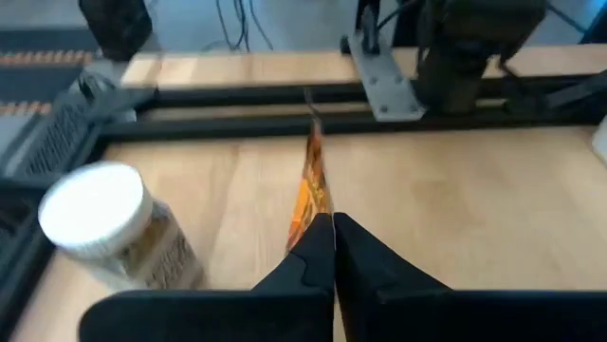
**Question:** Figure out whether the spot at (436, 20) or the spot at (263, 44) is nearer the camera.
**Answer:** spot at (436, 20)

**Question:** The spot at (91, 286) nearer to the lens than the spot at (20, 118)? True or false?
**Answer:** True

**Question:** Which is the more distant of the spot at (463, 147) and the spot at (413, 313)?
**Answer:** spot at (463, 147)

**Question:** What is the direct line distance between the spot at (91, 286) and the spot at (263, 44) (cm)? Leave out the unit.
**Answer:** 217.4

